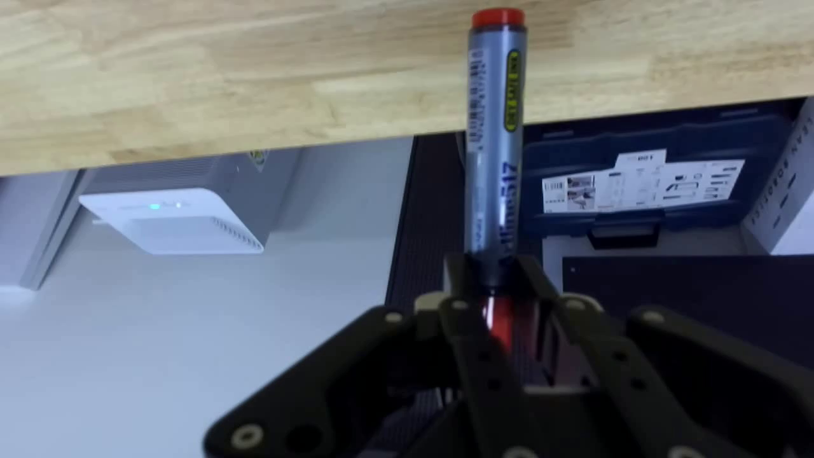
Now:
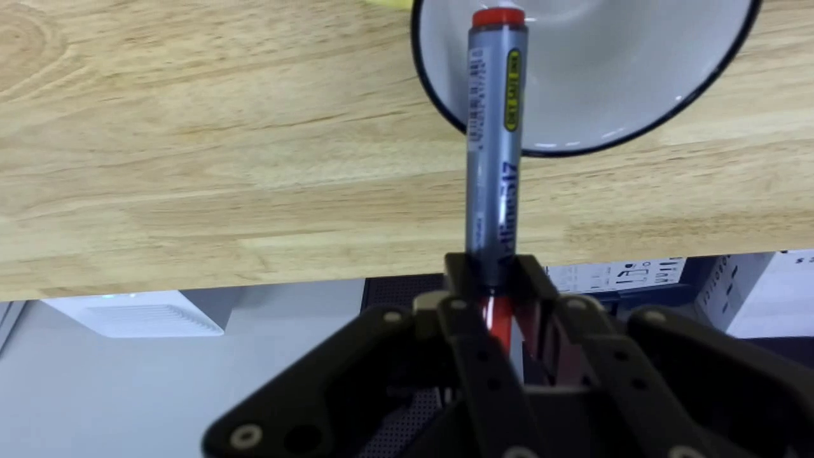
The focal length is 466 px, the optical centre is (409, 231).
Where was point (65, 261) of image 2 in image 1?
[139, 114]
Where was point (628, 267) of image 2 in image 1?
[678, 179]
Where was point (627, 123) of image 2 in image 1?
out of view
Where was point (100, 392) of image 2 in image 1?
[145, 305]
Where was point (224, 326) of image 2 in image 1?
[265, 241]
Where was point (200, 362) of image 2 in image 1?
[240, 279]
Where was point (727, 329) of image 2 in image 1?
[774, 249]
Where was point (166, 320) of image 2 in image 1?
[209, 234]
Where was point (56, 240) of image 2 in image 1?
[133, 86]
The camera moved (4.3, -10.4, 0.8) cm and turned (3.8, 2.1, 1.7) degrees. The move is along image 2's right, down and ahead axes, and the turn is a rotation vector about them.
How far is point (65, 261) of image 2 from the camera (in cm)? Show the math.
Match in image 1: (139, 114)
Lens distortion: small
Corrected for the turn = (139, 114) rotated by (-3.8, -2.1, -1.7) degrees = (117, 152)
Disparity in y = 152 − 261 = -109 px
Pixels from centre = 152 − 231 = -79 px
Depth = (focal length × move down − pixels from centre × move ahead) / disparity = (466 × (-10.4) − (-79) × 0.8) / (-109) = (-4846.4 − (-63.2)) / (-109) = -4783.2 / (-109) = 43.9 cm
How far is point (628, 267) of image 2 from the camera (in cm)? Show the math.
Match in image 1: (678, 179)
Lens distortion: small
Corrected for the turn = (678, 179) rotated by (-3.8, -2.1, -1.7) degrees = (653, 203)
Disparity in y = 203 − 267 = -64 px
Pixels from centre = 203 − 231 = -28 px
Depth = (focal length × move down − pixels from centre × move ahead) / disparity = (466 × (-10.4) − (-28) × 0.8) / (-64) = (-4846.4 − (-22.4)) / (-64) = -4824 / (-64) = 75.4 cm
